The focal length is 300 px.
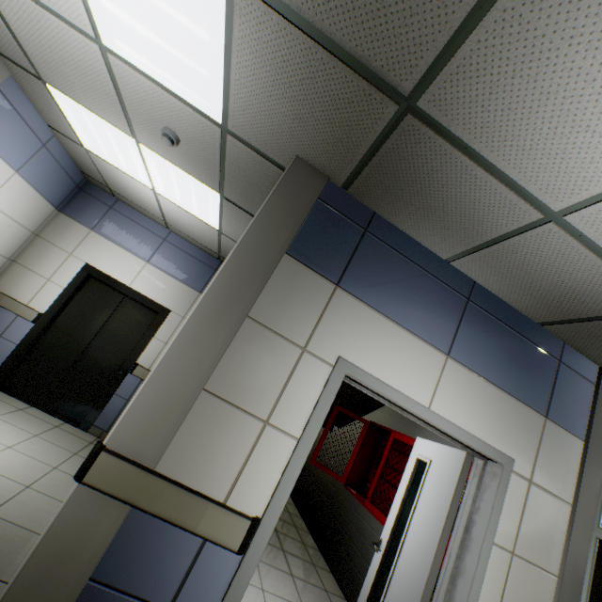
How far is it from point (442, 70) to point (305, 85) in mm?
720

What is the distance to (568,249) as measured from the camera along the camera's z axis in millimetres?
1774

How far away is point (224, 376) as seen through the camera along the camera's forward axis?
5.90 feet

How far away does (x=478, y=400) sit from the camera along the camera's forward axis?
7.38 ft

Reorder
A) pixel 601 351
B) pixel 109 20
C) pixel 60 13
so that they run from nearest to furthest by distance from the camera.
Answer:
pixel 109 20
pixel 60 13
pixel 601 351

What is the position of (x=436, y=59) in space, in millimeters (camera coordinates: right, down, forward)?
(582, -1033, 1289)

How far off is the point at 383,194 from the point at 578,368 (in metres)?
2.29

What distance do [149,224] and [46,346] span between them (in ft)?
8.06

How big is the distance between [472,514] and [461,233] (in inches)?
79.1

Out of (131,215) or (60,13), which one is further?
(131,215)

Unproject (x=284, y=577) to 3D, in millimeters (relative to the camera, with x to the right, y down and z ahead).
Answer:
(-194, 3259, 3553)

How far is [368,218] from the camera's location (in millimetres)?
2271

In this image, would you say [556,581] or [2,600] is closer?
[2,600]

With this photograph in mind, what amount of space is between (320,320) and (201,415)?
925 mm

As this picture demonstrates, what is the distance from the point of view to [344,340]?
6.72 feet

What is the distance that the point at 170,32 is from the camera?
1.79 m

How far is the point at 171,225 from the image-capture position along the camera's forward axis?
16.3ft

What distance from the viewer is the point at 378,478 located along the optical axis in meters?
4.02

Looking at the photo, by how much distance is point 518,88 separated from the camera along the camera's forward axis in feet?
4.04

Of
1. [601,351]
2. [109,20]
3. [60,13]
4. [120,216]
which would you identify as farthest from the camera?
[120,216]

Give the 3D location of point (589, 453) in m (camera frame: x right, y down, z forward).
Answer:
(2.31, 1.22, 2.41)

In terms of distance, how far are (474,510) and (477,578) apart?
38 centimetres

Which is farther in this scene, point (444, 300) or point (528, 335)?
point (528, 335)
